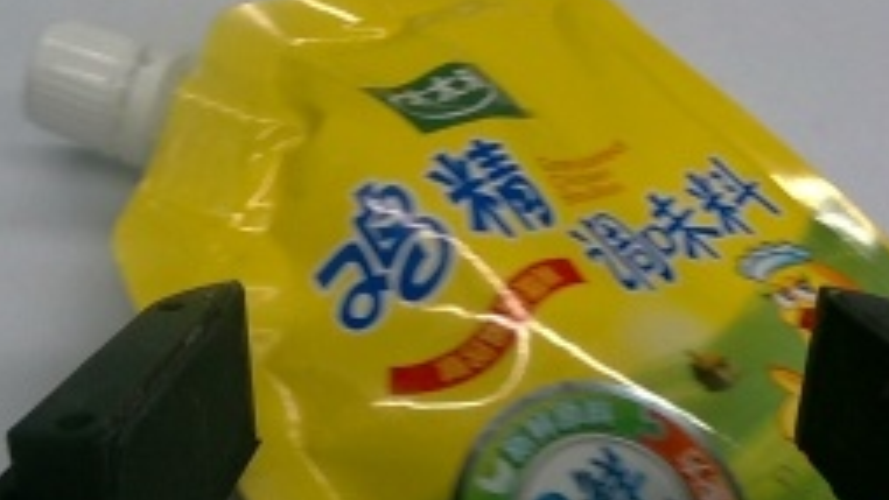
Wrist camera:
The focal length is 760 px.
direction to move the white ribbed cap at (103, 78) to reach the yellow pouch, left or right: right
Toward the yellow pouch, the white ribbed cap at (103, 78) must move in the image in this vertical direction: down.
